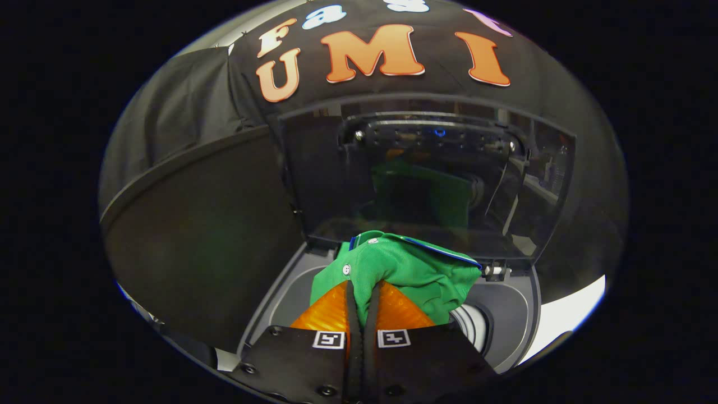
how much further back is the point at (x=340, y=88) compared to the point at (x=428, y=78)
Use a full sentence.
Taking the point at (x=428, y=78) as the reference, the point at (x=340, y=88) is farther away by 12.6 centimeters.
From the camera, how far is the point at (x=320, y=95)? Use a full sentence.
The estimated depth of the point at (x=320, y=95) from the camera is 62.0 centimeters.
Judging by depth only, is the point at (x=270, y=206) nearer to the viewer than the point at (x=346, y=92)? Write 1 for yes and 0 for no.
1
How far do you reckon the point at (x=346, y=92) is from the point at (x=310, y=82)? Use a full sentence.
The real-world distance between the point at (x=346, y=92) and the point at (x=310, y=82) is approximately 19.5 centimeters.
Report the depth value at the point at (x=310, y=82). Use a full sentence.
The camera sees the point at (x=310, y=82) at a depth of 58.9 centimeters.
